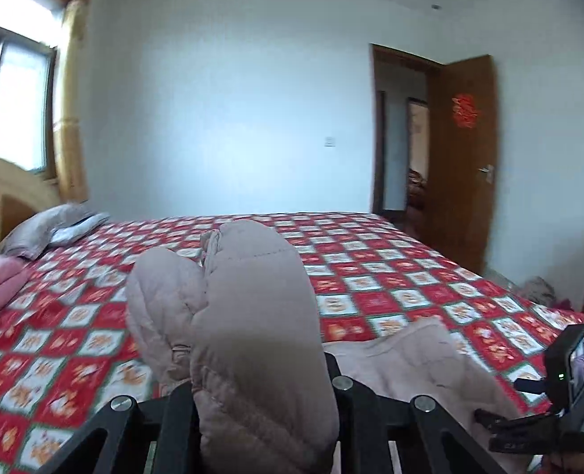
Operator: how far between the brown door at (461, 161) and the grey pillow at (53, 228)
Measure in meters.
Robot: About 3.050 meters, straight-line.
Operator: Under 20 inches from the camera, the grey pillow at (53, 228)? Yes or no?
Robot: No.
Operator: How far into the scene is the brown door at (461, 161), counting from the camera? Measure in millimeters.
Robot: Somewhere near 2166 millimeters.
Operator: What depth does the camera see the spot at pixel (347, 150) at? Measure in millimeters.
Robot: I'd estimate 2342 millimeters.
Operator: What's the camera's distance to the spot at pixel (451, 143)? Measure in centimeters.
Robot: The spot at pixel (451, 143) sits about 226.3 centimeters away.
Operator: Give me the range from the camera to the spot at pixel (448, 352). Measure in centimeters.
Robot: Roughly 30.5 centimeters from the viewpoint.
